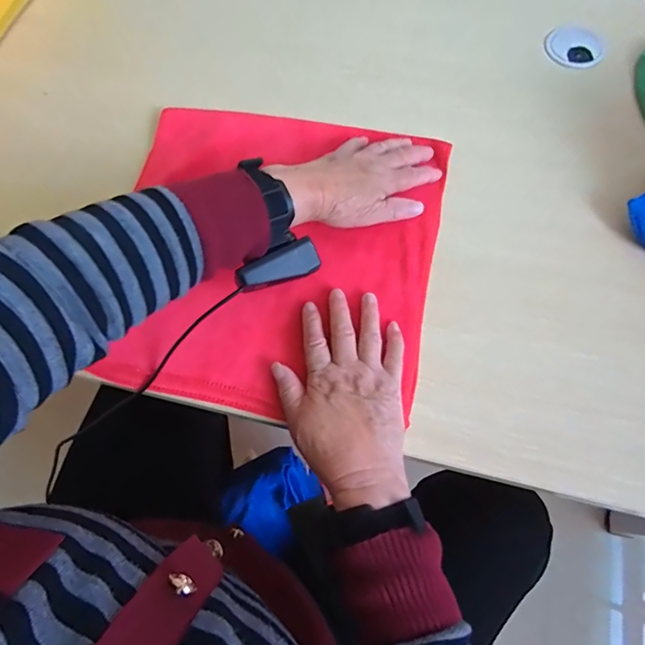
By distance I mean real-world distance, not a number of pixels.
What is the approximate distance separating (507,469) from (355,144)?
0.331 metres

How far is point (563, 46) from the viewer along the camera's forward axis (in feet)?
1.795

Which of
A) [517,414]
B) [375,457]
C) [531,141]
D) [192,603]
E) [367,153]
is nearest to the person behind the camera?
[192,603]

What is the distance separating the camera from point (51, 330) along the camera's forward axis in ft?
0.820

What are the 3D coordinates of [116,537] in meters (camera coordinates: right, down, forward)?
(-0.110, 0.115, 0.241)

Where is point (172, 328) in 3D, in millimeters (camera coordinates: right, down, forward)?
(-136, 5, 409)

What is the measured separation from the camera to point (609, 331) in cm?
40.5

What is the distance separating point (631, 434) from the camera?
0.372 m

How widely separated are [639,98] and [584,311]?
0.925 ft

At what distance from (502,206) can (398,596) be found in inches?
14.30

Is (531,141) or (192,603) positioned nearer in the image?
(192,603)

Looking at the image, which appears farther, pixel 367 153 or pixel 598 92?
pixel 598 92

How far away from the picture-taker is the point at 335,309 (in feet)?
1.311

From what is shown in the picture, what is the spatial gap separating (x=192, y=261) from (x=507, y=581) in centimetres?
47.3

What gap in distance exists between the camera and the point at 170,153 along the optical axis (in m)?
0.499

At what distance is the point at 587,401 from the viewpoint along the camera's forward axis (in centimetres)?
38.5

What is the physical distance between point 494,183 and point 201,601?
17.42 inches

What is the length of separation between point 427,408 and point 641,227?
0.272m

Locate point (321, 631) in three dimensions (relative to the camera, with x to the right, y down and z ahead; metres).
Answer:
(-0.001, 0.245, 0.359)

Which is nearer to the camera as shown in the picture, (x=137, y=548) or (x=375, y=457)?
(x=137, y=548)

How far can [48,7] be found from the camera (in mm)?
646

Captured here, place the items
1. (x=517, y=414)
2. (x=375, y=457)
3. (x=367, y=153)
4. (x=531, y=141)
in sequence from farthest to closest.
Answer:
(x=531, y=141) > (x=367, y=153) > (x=517, y=414) > (x=375, y=457)

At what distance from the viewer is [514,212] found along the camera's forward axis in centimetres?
45.4
